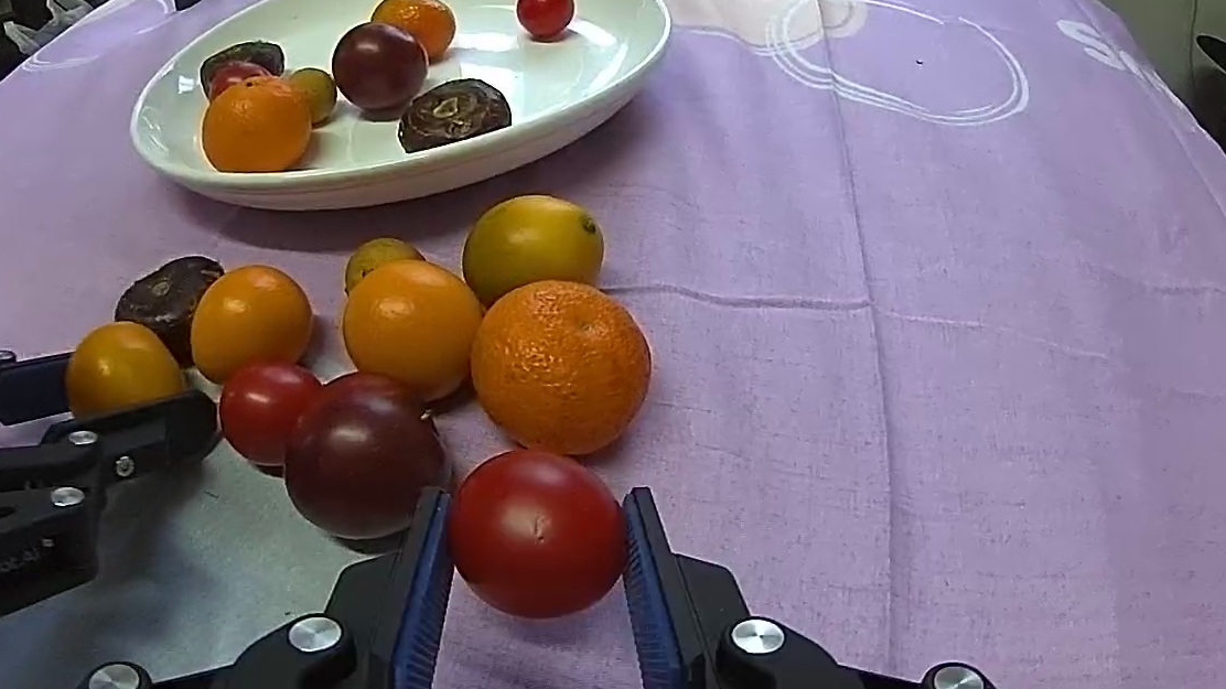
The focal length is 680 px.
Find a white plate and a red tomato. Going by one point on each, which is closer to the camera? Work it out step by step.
White plate: pixel (574, 105), depth ≈ 21.7 cm
Red tomato: pixel (537, 533), depth ≈ 10.6 cm
Compare the depths: 10.6 < 21.7
Closer: red tomato
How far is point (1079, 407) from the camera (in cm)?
15.8
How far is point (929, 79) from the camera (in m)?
0.282
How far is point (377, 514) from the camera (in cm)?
14.0
